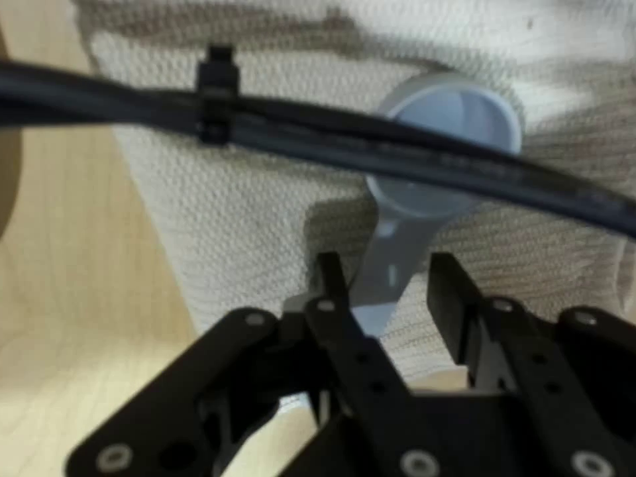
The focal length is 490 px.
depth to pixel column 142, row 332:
0.189 m
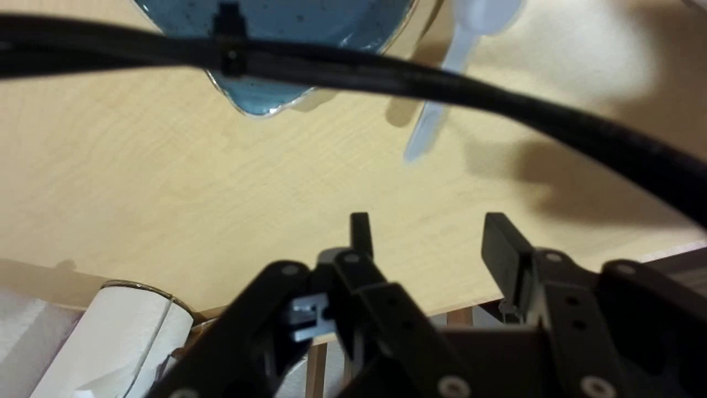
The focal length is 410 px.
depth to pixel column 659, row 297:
0.105 m
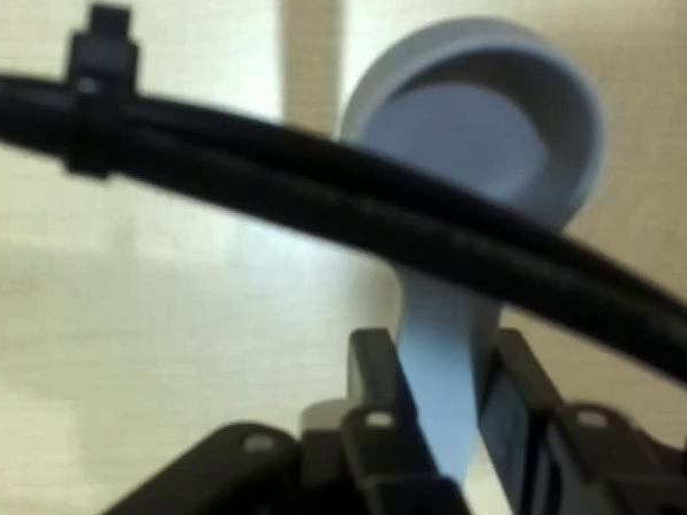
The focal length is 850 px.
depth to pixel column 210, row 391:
0.339 m
